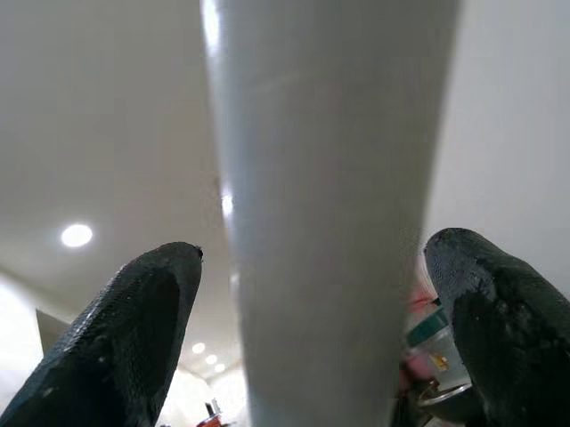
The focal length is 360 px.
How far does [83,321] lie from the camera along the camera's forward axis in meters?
0.064

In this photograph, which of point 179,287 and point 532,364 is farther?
point 179,287

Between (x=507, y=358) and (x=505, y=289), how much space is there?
12 mm

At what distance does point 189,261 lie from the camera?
93 millimetres

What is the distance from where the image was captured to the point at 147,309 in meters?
0.069

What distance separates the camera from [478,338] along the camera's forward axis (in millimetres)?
72

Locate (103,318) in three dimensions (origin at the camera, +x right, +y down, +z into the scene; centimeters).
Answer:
(-3.2, 1.9, 6.3)

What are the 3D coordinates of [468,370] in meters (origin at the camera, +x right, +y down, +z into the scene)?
(0.039, 0.034, 0.076)

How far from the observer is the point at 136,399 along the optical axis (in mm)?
68

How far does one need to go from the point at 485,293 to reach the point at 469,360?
14mm

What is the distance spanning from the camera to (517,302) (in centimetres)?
6.5

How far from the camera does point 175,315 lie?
3.22 inches

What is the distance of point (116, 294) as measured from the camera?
6.9 centimetres

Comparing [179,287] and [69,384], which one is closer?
[69,384]

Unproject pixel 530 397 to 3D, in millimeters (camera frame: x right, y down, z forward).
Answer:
(41, 31, 60)

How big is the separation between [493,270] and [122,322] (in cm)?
7.4

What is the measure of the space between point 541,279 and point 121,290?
85mm

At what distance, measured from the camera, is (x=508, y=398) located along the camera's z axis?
0.208 feet

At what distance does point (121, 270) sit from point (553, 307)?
0.086 m
